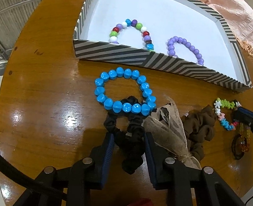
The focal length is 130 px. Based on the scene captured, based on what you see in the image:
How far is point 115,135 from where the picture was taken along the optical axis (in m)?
0.119

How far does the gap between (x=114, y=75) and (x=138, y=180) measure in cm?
11.9

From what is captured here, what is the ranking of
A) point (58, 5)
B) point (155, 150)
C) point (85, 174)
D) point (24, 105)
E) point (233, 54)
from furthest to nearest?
point (233, 54) > point (58, 5) > point (24, 105) > point (155, 150) > point (85, 174)

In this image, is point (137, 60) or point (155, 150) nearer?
point (155, 150)

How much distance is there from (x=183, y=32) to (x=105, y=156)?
0.763 ft

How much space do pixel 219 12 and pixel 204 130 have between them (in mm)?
436

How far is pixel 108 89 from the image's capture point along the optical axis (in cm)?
14.0

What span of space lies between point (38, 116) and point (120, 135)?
9.2 centimetres

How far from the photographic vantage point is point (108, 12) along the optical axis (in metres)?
0.167

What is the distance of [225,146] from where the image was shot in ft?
0.524

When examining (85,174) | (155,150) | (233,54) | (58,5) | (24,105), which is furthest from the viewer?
(233,54)

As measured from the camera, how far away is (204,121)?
0.134m

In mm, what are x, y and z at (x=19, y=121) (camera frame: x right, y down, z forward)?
(-123, 21, 109)

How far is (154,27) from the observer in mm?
179

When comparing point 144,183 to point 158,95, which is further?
point 158,95

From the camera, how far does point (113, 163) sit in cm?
12.2

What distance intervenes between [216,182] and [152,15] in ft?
0.797

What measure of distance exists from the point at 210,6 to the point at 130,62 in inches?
16.24

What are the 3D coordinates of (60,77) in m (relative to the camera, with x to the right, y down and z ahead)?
(-0.075, -0.030, 0.132)

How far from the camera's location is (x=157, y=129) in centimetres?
11.0

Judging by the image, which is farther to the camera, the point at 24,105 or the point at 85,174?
the point at 24,105

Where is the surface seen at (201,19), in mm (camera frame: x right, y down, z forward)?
(187, -209, 234)

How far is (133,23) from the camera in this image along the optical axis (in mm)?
162
